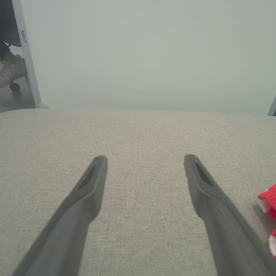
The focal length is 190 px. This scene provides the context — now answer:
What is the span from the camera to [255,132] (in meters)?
0.397

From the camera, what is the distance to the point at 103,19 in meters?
0.665

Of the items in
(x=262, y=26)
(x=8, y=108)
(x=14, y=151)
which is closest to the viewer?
(x=14, y=151)

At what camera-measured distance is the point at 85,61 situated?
0.739m

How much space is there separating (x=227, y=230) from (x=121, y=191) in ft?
0.650

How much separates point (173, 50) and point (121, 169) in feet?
1.903

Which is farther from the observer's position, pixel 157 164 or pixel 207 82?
pixel 207 82

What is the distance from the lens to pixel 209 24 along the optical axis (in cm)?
66.4

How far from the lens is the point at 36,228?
0.208 m

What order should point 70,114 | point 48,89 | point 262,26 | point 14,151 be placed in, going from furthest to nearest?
point 48,89 > point 262,26 > point 70,114 > point 14,151

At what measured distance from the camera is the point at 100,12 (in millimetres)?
655

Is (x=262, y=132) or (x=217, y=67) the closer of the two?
(x=262, y=132)

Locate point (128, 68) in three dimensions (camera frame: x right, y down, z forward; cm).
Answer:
(-3.6, -25.9, 74.8)

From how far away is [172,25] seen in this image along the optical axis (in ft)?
2.194

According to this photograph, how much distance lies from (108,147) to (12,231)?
17.3 cm

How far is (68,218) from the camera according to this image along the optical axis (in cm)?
6.5

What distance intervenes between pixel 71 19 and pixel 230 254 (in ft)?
2.586

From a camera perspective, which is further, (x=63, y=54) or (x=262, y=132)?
(x=63, y=54)

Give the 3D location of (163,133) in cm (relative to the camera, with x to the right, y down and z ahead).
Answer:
(5.1, -0.9, 38.0)

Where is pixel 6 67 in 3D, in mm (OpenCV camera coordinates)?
(-1029, -558, 1585)

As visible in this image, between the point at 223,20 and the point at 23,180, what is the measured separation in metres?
0.749

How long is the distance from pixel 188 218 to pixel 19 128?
0.362 m

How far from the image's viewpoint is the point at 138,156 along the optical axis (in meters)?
0.311
